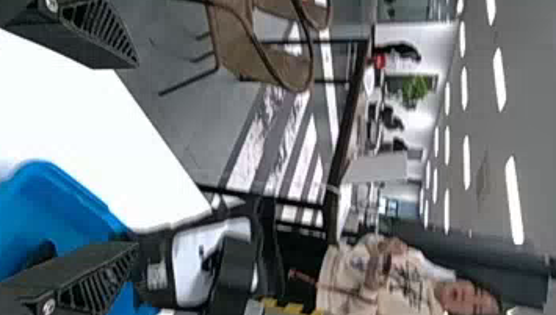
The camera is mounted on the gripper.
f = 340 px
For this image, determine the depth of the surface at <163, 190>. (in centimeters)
Approximately 61.5 cm.
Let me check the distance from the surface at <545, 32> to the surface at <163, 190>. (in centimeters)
Estimated: 543.7 cm.
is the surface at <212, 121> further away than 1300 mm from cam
yes
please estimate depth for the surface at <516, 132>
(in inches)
Roughly 199.0 in from the viewpoint.
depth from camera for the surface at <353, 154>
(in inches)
It's about 63.6 in away.
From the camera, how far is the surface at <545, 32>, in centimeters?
Its depth is about 439.4 cm.
